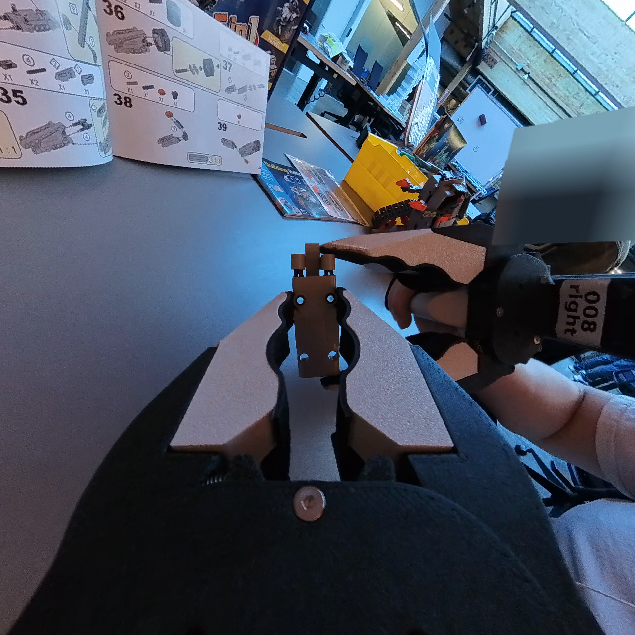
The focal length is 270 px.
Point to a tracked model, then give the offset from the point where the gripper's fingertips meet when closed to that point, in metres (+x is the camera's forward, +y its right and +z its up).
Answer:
(426, 206), offset (0.243, 0.162, 0.151)

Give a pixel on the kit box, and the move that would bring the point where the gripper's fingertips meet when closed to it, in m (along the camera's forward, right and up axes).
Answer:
[271,27], offset (0.134, -0.049, 0.298)

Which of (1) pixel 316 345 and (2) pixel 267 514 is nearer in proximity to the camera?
(2) pixel 267 514

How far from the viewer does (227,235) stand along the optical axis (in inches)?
10.54

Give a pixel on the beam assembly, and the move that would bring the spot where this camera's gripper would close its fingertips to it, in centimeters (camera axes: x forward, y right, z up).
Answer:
[314, 326], offset (-0.8, -0.1, -1.9)

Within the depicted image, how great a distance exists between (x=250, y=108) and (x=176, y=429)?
374mm

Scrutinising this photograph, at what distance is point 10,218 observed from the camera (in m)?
0.16

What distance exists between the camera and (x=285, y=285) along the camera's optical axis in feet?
0.91

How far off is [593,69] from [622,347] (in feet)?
22.15

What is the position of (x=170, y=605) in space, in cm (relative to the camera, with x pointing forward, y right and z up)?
(3.9, -2.2, -4.2)

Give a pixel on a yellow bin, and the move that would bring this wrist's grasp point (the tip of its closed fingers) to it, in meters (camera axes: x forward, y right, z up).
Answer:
(378, 175), offset (0.418, 0.131, 0.290)

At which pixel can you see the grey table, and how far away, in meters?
(120, 257), 0.187 meters

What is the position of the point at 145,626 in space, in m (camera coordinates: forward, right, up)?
(0.038, -0.024, -0.044)

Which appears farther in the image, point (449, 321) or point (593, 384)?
point (593, 384)

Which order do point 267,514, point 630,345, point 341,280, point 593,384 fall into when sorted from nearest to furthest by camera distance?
point 267,514 < point 630,345 < point 341,280 < point 593,384

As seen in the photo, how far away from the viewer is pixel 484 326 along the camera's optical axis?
0.17 meters

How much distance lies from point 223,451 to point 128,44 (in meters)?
0.31

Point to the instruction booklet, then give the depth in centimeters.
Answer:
[137, 86], 22.1 centimeters

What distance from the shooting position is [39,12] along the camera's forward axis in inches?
6.07

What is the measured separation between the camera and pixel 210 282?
0.22 meters

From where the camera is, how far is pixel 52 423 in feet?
0.40

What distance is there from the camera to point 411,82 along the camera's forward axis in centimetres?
431.1

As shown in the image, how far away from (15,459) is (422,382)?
0.535 feet
